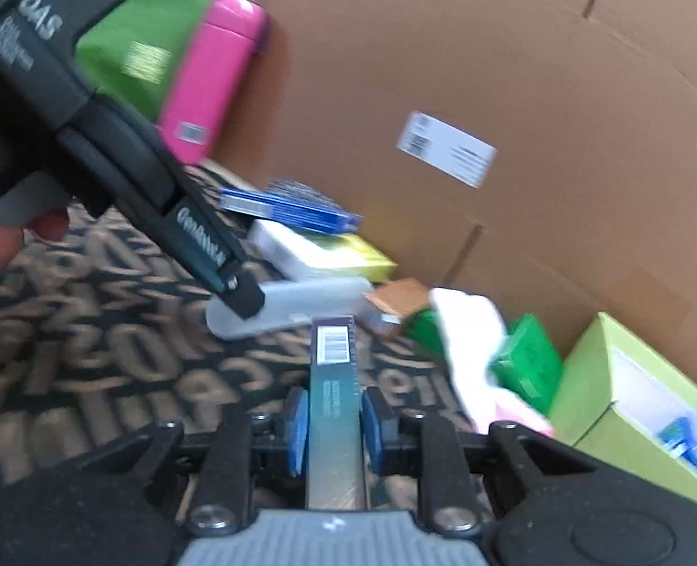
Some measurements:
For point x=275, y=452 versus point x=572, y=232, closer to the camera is point x=275, y=452.
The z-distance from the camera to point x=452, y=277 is 37.5 centimeters.
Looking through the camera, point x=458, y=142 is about 34.2 centimeters away.
